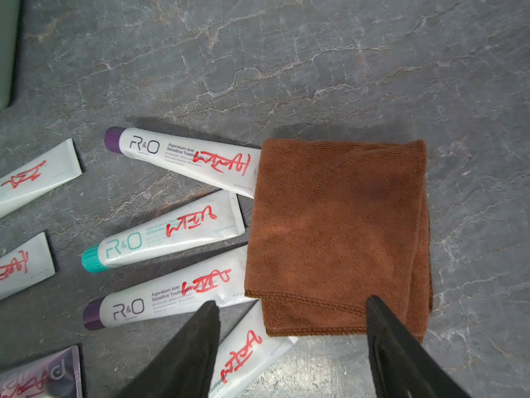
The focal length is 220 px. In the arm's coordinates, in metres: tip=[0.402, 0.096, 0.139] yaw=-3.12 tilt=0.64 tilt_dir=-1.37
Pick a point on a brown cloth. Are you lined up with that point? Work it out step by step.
Brown cloth: at (340, 236)
Spot straight below the gripper: (307, 278)
Offset right in the image ~ 0.029 m
Offset up in the image ~ 0.033 m
Image right, in the arm's axes = (cos(yaw), sin(yaw)) = (cos(-3.12), sin(-3.12)) = (-1.000, -0.022)
Image up, in the arm's axes = (-sin(yaw), cos(yaw)) = (0.022, -1.000)
Move = offset right * image right + offset up * image up = 0.029 * (-1.000, -0.022) + 0.033 * (0.022, -1.000) = (-0.028, -0.034) m
New position = tip + move = (0.402, 0.096) + (-0.028, -0.034) = (0.374, 0.062) m
Distance to move = sqrt((-0.028)**2 + (-0.034)**2) = 0.044 m
Lined up (within 0.02 m)? 0.044 >= 0.02, so no
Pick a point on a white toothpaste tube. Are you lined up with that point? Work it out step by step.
White toothpaste tube: at (53, 169)
Spot straight below the gripper: (307, 278)
Offset right in the image ~ -0.295 m
Offset up in the image ~ 0.101 m
Image right, in the arm's axes = (cos(yaw), sin(yaw)) = (cos(-3.12), sin(-3.12)) = (-1.000, -0.022)
Image up, in the arm's axes = (-sin(yaw), cos(yaw)) = (0.022, -1.000)
Move = offset right * image right + offset up * image up = -0.295 * (-1.000, -0.022) + 0.101 * (0.022, -1.000) = (0.297, -0.095) m
New position = tip + move = (0.402, 0.096) + (0.297, -0.095) = (0.699, 0.001) m
Distance to move = sqrt(0.297**2 + (-0.095)**2) = 0.312 m
Lined up (within 0.02 m)? 0.312 >= 0.02, so no
